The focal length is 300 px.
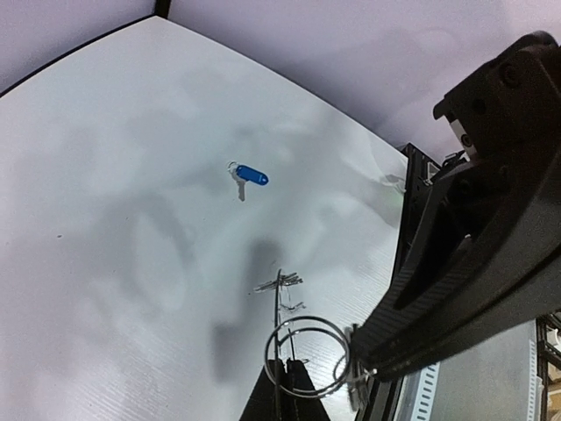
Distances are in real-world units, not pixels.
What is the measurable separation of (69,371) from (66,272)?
0.349 ft

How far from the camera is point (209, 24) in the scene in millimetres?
624

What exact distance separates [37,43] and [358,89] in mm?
671

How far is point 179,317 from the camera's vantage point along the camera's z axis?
11.63 inches

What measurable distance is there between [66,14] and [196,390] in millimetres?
643

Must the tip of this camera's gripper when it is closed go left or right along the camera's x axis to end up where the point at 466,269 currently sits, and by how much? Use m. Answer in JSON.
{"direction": "right", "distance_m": 0.042}

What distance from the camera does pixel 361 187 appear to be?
51.0 cm

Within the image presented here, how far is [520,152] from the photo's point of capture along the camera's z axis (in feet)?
0.212

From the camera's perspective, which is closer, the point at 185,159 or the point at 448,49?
the point at 185,159

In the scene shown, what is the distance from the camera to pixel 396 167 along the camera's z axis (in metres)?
0.585

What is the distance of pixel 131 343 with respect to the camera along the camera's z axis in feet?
0.857

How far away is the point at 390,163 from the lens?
1.924 feet

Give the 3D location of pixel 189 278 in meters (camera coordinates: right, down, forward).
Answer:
(-0.095, 0.073, 0.322)

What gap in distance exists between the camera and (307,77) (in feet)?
2.128

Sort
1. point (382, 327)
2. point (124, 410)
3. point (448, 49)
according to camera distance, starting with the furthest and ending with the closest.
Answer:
point (448, 49), point (124, 410), point (382, 327)

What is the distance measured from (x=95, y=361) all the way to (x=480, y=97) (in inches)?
13.70

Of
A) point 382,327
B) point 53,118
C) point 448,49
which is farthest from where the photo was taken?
point 448,49

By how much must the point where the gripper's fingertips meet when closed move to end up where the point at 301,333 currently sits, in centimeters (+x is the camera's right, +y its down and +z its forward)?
(2.9, 8.8, 24.3)

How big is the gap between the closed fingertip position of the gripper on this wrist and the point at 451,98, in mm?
121

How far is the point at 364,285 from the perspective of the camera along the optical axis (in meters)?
0.403

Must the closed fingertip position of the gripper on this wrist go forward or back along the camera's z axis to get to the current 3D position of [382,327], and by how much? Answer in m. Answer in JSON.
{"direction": "back", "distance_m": 0.023}

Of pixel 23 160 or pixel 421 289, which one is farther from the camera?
pixel 23 160

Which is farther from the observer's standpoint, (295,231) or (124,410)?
(295,231)

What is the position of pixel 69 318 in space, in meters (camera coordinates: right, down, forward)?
(-0.211, 0.109, 0.246)

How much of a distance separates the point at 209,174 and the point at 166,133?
0.312 ft

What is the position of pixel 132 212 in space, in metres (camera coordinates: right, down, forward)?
(-0.171, 0.000, 0.336)
